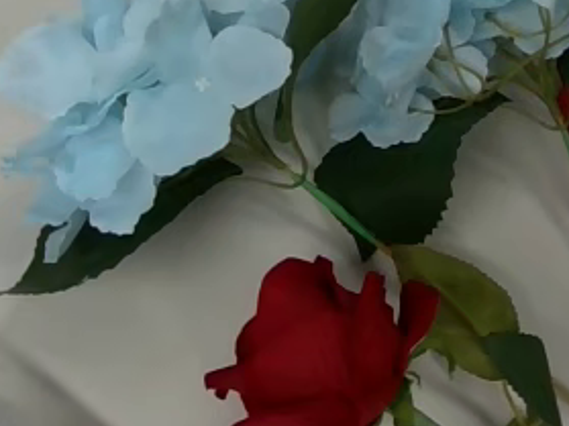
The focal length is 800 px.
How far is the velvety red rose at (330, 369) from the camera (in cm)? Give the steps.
Real size ≈ 6.0 cm
Endpoints: (249, 321), (389, 405)
Size in the image = √((389 − 249)² + (405 − 321)²) = 163 px
Distance = focal length × real size / size in the image = 800 × 6.0 / 163 = 29.4 cm
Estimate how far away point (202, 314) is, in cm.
35.4
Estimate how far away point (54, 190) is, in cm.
29.3
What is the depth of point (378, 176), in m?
0.332
